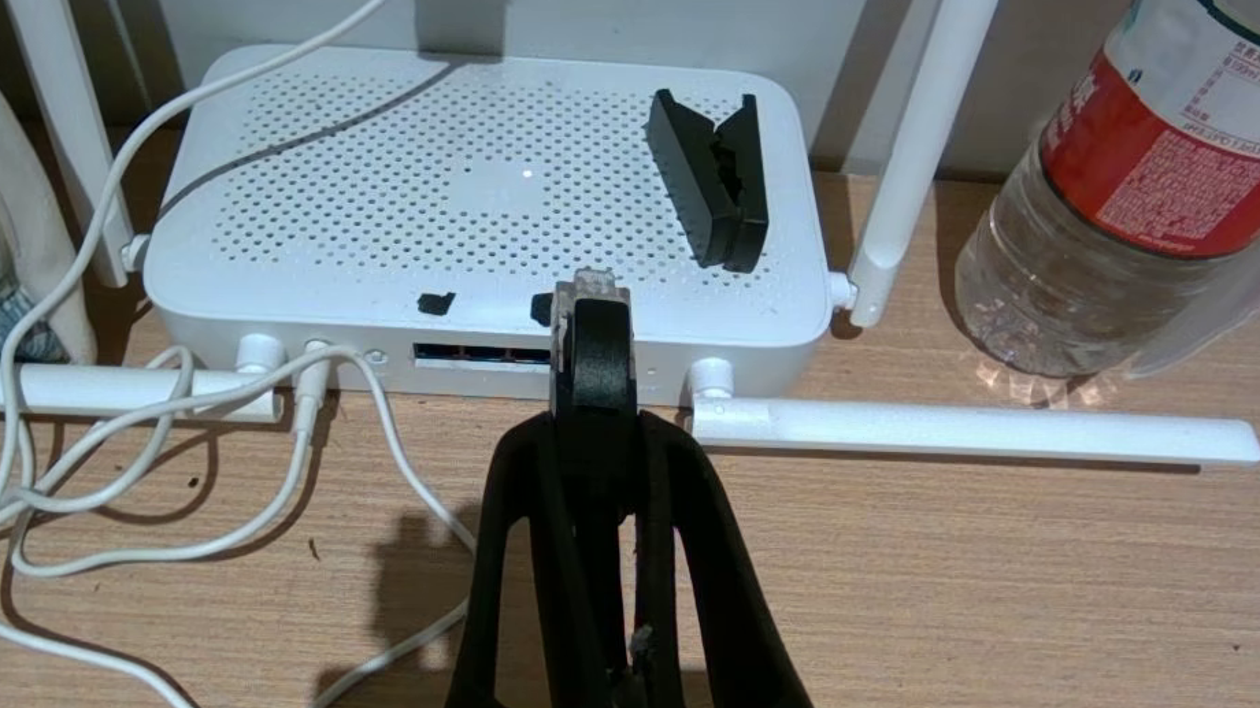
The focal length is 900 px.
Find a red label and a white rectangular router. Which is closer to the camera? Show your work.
Red label: at (1177, 195), depth: about 22.2 cm
White rectangular router: at (397, 174), depth: about 27.3 cm
Depths: 22.2 < 27.3
Closer to the camera: red label
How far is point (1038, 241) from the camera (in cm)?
25.7
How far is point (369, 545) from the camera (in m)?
0.250
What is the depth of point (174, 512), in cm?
25.6
